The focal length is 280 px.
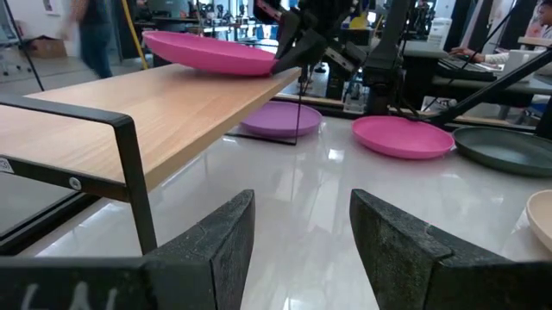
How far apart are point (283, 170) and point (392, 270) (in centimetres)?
39.3

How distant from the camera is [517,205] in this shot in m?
0.40

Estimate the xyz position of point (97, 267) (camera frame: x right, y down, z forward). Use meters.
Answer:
(-0.023, 0.014, 0.034)

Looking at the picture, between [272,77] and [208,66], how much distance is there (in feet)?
0.30

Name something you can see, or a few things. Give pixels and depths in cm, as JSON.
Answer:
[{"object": "shelf", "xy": [164, 108], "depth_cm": 25.6}, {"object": "white tabletop", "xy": [328, 185], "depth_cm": 43.1}]

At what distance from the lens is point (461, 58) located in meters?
1.24

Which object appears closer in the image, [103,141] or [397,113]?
[103,141]

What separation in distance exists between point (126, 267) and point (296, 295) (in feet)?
0.85

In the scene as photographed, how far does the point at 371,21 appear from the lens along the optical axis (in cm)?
106.3

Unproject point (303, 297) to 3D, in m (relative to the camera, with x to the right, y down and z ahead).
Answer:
(0.023, 0.131, 0.260)

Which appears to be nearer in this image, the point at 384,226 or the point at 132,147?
the point at 384,226

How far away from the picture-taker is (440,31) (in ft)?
9.86

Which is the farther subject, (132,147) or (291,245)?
(291,245)

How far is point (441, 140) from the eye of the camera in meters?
0.56

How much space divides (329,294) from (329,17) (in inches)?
13.72

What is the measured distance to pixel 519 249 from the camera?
0.33 metres

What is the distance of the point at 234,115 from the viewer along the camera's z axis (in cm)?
25.3

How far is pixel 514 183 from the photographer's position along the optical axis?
1.500 feet
